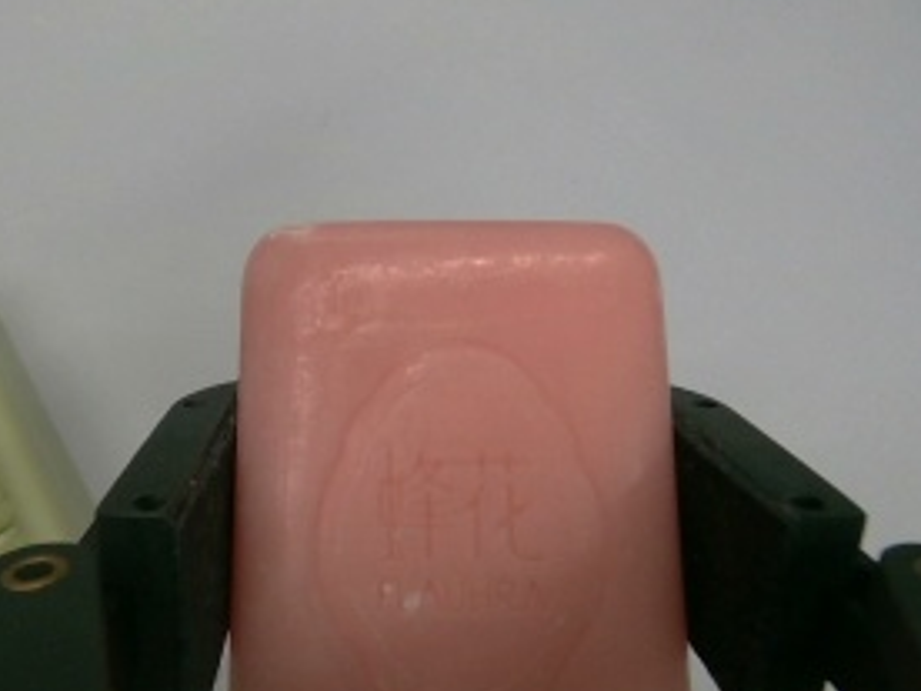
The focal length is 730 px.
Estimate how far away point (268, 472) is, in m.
0.081
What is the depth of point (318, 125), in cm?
23.3
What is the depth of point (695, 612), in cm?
8.2
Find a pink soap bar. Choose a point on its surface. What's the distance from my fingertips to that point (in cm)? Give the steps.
Where the fingertips would meet: pixel (425, 442), depth ~ 11.4 cm
Pink soap bar: pixel (458, 649), depth ~ 7.6 cm
Forward = object depth - fingertip depth = 7.6 - 11.4 = -3.8 cm
Right of the fingertips ~ 0.0 cm
Down from the fingertips ~ 1.9 cm
Straight-line distance = sqrt(forward**2 + right**2 + down**2) = sqrt((-3.8)**2 + 0.0**2 + 1.9**2) = 4.2 cm
